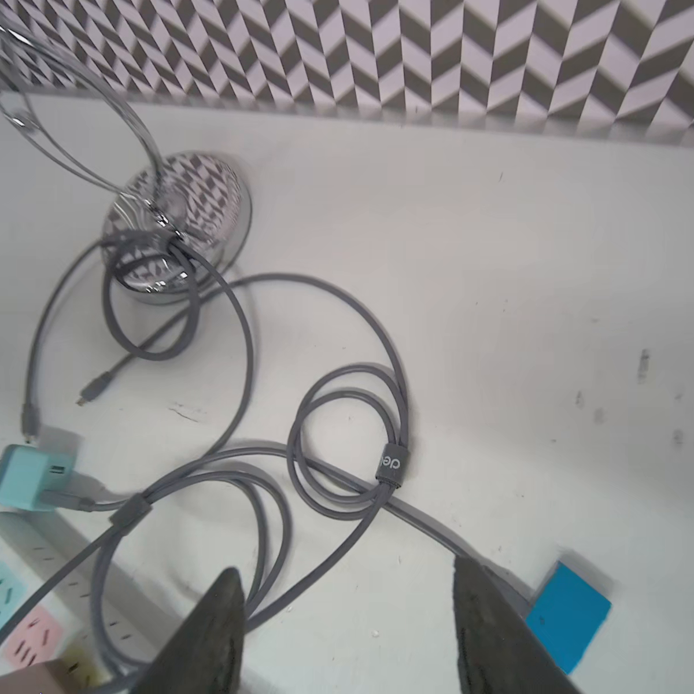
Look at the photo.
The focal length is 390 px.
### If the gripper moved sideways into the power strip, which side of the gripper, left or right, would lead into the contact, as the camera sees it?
Left.

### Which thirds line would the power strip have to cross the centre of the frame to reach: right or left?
Right.

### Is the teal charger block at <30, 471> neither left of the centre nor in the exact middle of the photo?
No.

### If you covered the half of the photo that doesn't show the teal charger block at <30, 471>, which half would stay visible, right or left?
Left.

